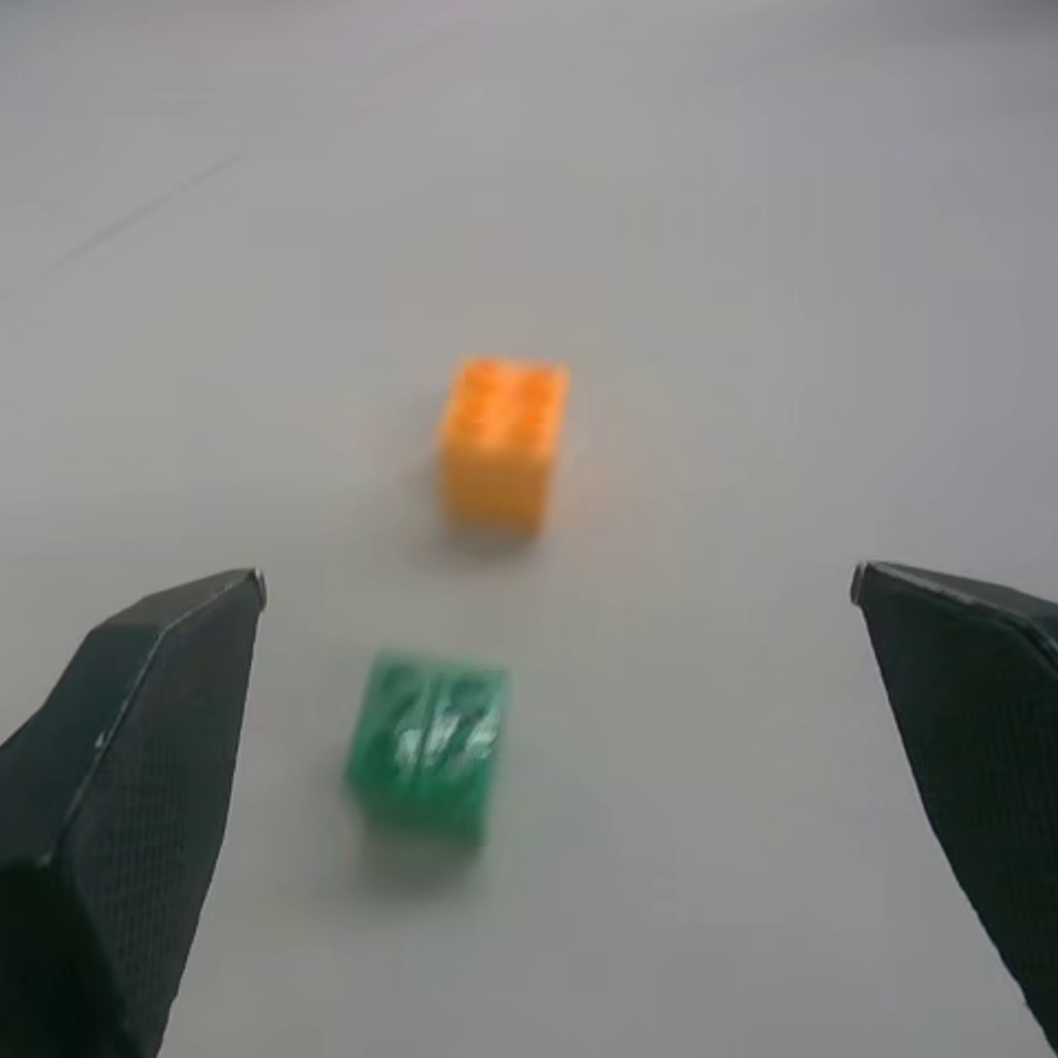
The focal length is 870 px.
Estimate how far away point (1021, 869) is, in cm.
7.1
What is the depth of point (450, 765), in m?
0.180
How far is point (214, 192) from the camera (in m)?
0.352
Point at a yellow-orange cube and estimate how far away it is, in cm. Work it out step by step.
Position in the image: (505, 439)
Edges: (486, 529), (510, 359)
Size in pixels = sqrt((510 - 486)^2 + (529 - 359)^2) = 172 px
Actual size ≈ 4.8 cm
Depth = focal length * actual size / size in pixels = 870 * 4.8 / 172 = 24.3 cm
